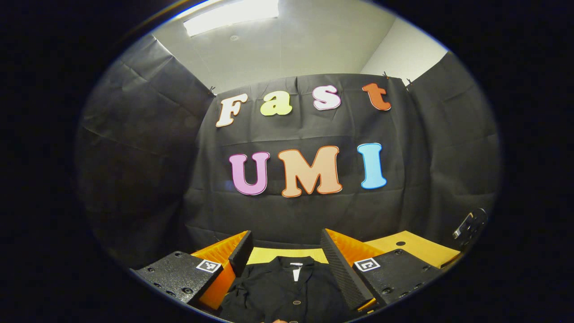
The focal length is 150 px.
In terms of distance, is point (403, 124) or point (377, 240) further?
point (403, 124)

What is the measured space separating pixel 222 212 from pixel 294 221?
0.502 meters

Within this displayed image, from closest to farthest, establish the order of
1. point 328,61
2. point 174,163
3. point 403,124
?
point 403,124, point 174,163, point 328,61

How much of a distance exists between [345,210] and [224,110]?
119.7 cm

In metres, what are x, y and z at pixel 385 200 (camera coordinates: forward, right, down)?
(0.619, 0.544, 0.232)

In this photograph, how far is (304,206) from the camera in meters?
0.739

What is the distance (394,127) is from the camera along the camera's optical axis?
0.641 metres

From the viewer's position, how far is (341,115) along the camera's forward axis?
76.1cm

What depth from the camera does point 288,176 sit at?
789mm

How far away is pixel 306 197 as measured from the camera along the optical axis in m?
0.742

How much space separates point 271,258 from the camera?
0.502 m

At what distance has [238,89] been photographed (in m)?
1.055

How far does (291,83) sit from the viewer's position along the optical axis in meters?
0.922

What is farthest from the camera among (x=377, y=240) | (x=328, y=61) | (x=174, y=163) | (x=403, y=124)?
(x=328, y=61)

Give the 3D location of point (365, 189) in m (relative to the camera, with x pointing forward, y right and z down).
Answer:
(0.669, 0.420, 0.158)

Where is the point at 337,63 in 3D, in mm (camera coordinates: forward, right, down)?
(1520, 757, -1698)

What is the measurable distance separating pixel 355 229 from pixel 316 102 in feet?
2.965

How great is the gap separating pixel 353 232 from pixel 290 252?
0.370 metres

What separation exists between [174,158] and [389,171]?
51.97 inches

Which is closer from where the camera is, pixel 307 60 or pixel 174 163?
pixel 174 163

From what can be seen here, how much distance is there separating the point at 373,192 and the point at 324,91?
0.778m

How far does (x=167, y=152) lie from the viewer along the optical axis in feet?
2.123

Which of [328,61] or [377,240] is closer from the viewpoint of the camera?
[377,240]
